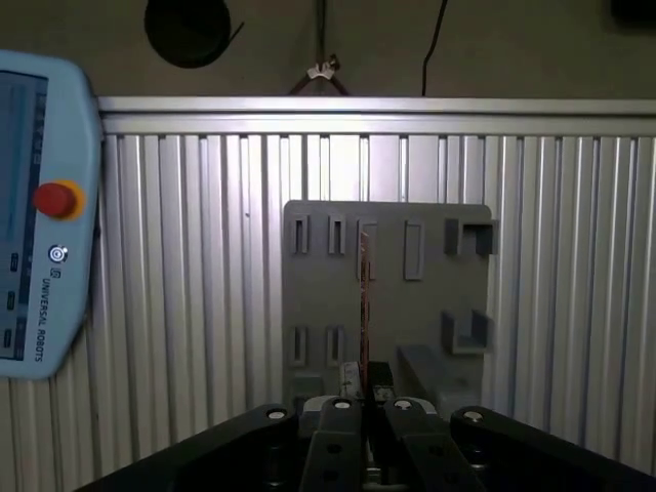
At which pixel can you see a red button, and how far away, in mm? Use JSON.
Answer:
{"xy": [53, 200], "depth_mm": 342}

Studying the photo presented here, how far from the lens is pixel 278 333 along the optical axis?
16.22 inches

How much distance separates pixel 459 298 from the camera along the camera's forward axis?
408 millimetres

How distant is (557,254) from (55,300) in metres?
0.491

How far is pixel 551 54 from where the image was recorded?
1.249 meters

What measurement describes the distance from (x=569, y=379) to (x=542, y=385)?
30 mm

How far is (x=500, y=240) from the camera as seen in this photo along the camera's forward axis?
41.2cm

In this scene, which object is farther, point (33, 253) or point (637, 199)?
point (637, 199)

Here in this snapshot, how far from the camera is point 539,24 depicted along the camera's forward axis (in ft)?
4.070

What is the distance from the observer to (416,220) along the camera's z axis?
1.285ft

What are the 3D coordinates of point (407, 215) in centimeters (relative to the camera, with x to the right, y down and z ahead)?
(7.7, -3.4, 39.8)

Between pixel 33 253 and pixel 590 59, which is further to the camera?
pixel 590 59

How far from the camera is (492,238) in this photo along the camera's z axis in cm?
36.9

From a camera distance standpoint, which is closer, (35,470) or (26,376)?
(26,376)

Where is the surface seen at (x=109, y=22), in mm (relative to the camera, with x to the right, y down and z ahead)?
(-647, -673, 1181)

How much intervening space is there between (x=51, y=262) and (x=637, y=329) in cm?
58.6

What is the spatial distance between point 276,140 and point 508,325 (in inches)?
11.95

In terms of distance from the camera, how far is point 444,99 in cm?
39.7
